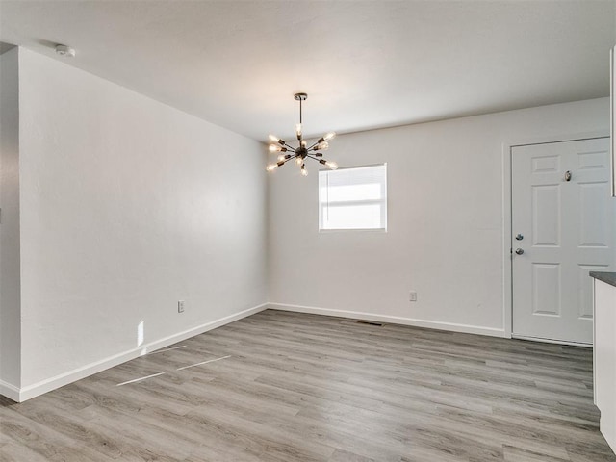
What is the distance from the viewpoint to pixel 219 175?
4340mm

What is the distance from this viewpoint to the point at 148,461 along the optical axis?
1.78m

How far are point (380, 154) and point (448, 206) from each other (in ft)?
3.66

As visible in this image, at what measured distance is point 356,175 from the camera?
15.5 ft

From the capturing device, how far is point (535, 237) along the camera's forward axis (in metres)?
3.69

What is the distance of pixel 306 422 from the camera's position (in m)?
2.14

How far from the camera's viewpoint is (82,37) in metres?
2.30

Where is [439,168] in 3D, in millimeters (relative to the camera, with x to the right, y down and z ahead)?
(1638, -774, 4137)

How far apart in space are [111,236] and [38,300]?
0.75 m

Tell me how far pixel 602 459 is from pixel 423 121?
11.6 ft

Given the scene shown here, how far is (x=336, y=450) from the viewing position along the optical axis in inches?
73.1

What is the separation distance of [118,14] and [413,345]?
12.4 feet

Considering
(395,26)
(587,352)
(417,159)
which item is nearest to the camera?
(395,26)

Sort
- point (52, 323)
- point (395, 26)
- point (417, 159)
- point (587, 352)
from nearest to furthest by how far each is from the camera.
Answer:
point (395, 26)
point (52, 323)
point (587, 352)
point (417, 159)

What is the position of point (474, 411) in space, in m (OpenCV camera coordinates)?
(1.13, 1.23, 2.25)

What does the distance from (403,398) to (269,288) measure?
3.17 m

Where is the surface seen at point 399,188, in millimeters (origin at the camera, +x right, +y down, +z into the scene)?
(1210, -564, 4367)

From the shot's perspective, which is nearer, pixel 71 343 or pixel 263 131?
pixel 71 343

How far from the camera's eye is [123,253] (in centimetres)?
314

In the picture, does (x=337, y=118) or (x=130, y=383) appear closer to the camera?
(x=130, y=383)

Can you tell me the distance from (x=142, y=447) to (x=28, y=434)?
2.53 ft

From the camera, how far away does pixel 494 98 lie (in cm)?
342
